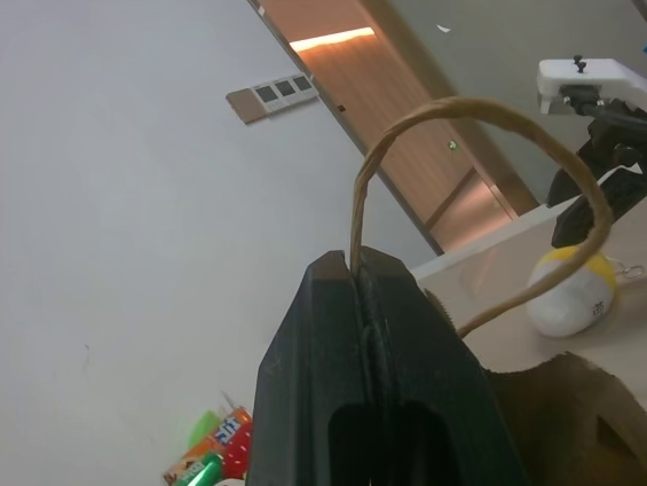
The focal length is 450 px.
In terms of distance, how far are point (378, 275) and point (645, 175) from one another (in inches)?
11.17

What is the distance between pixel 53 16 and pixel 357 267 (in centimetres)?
104.2

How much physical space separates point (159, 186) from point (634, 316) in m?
0.762

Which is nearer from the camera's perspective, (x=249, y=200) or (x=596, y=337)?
(x=596, y=337)

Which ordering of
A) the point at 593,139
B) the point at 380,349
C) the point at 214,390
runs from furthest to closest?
the point at 214,390 → the point at 593,139 → the point at 380,349

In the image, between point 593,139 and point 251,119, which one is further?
point 251,119

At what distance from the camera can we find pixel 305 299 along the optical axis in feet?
0.245

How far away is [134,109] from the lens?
0.879 metres

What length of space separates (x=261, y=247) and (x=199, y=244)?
13.7 centimetres

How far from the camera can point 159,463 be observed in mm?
645

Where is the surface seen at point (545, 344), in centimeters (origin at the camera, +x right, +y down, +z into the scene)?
(19.5, 8.9, 39.8)

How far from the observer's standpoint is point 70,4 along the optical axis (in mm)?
888

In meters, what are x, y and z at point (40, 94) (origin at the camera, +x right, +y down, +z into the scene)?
(-0.515, -0.271, 0.791)

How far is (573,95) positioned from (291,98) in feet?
3.332

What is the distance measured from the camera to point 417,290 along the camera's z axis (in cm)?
7.7

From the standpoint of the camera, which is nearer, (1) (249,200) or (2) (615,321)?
(2) (615,321)

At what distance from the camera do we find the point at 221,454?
22.77 inches

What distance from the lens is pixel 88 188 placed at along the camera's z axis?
2.548 ft

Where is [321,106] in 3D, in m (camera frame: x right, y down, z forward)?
(-0.007, -0.397, 1.298)

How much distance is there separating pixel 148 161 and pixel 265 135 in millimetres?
320

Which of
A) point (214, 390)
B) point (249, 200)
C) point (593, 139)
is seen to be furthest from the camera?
point (249, 200)

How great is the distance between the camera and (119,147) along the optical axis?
0.832 meters

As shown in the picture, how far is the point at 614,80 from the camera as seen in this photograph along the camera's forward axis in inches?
10.58
